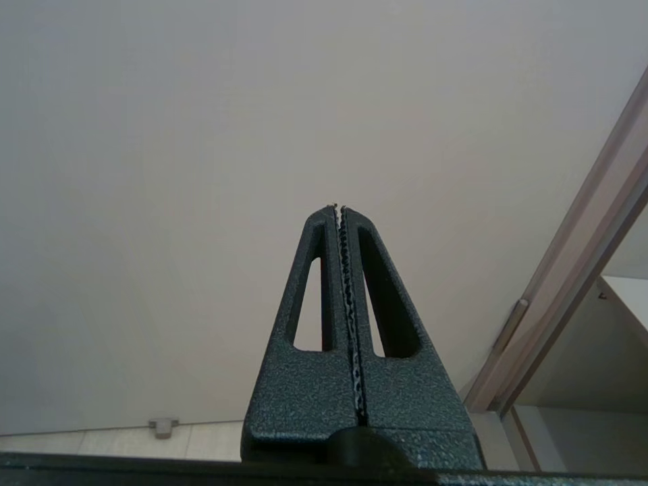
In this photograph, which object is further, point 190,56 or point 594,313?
point 594,313

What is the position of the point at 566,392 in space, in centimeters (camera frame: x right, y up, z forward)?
(47.8, -29.7, 87.9)

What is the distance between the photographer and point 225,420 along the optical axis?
851mm

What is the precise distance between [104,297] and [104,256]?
81mm

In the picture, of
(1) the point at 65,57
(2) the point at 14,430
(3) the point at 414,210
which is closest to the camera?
(1) the point at 65,57

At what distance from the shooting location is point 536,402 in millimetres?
902

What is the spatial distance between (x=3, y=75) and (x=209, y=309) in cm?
40.5

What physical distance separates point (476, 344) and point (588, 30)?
20.78 inches

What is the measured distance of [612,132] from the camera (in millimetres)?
553

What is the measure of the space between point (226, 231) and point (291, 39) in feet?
0.856

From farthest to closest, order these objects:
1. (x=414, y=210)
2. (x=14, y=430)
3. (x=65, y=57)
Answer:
1. (x=14, y=430)
2. (x=414, y=210)
3. (x=65, y=57)

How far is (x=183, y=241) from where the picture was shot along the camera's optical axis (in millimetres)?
587

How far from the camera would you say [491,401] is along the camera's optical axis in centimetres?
92.3

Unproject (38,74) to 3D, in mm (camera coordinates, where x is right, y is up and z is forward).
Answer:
(-306, 180, 437)

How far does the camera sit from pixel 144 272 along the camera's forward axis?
61.1 centimetres

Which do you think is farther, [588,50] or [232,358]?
[232,358]

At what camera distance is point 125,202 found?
1.772ft

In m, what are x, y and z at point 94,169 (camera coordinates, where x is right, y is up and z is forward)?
(-0.283, 0.090, 0.509)

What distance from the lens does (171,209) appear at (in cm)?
55.4

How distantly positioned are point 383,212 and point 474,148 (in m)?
0.138

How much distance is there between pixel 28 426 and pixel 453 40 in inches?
37.92

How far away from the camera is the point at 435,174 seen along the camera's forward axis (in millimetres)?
567
